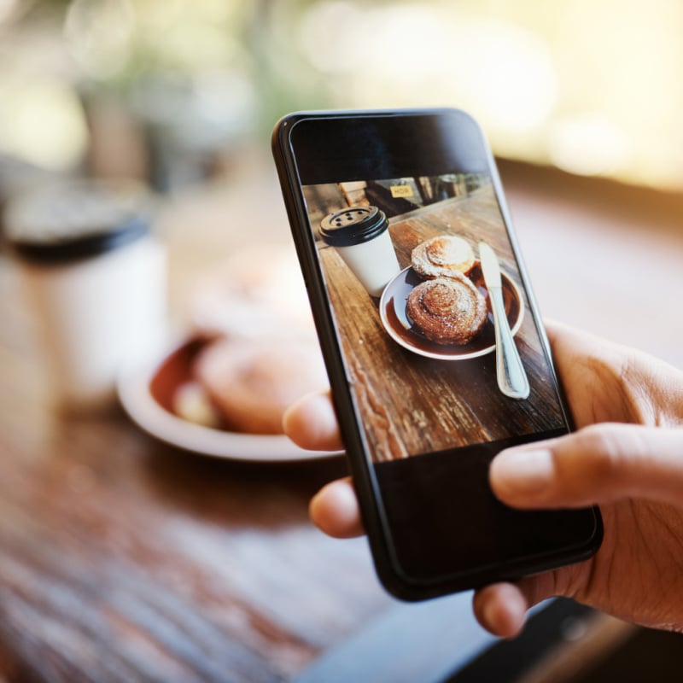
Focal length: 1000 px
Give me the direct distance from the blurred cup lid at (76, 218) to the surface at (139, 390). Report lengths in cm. about 11.0 cm
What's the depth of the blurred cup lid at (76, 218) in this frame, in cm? about 59.1 cm
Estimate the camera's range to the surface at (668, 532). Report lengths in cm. about 43.9 cm
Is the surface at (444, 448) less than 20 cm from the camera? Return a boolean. false
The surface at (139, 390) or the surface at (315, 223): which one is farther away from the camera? the surface at (139, 390)
